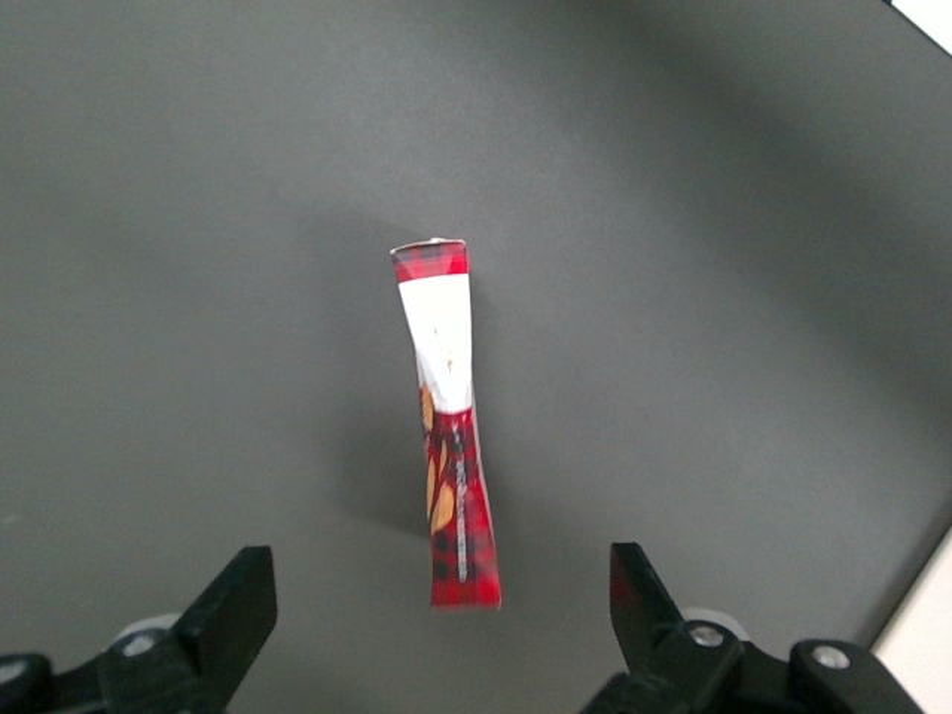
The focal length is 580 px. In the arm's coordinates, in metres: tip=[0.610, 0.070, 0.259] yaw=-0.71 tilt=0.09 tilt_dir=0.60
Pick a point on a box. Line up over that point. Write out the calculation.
Box: pixel (449, 432)
Going straight down, the gripper lands at: (450, 437)
Error right in the picture ≈ 0.000 m
Error up in the picture ≈ 0.003 m
Picture right, in the arm's axes = (cos(yaw), sin(yaw)) = (cos(-0.71), sin(-0.71)) = (0.758, -0.652)
Picture up, in the arm's axes = (-sin(yaw), cos(yaw)) = (0.652, 0.758)
Move = error right × picture right + error up × picture up = 0.000 × (0.758, -0.652) + 0.003 × (0.652, 0.758) = (0.002, 0.002) m
Goal = tip + move = (0.610, 0.070) + (0.002, 0.002) = (0.612, 0.072) m
Distance to move = √(0.002² + 0.002²) = 0.003 m
Lined up to begin with (within 0.02 m)? 0.003 < 0.02, so yes
